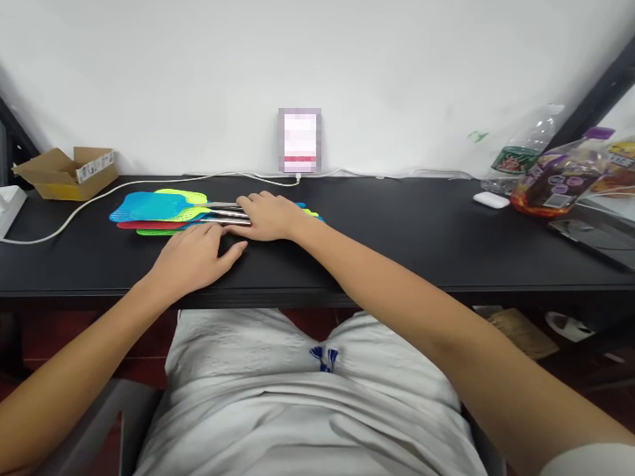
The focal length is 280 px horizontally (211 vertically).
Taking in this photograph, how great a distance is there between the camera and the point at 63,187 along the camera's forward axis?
17.89 inches

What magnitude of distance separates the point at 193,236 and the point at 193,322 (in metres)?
0.237

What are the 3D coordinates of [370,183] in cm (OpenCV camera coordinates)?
(12.5, -18.0, 67.6)

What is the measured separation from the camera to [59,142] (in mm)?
521

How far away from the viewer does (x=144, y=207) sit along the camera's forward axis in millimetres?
420

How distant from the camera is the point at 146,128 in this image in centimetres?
53.3

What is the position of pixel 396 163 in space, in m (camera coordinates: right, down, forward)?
(0.188, -0.239, 0.668)

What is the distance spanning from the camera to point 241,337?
46.3 centimetres

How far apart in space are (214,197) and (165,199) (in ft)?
0.544

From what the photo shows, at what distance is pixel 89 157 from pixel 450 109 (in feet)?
2.593

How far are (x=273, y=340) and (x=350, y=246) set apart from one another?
0.822 feet

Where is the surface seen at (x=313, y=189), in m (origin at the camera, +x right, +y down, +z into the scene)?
(-0.013, -0.153, 0.646)

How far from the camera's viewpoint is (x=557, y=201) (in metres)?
0.531

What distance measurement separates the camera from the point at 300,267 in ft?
1.376

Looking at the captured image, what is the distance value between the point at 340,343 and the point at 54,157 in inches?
27.49

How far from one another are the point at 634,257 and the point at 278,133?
65.6cm

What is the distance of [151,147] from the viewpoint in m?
0.564

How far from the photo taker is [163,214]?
415 millimetres
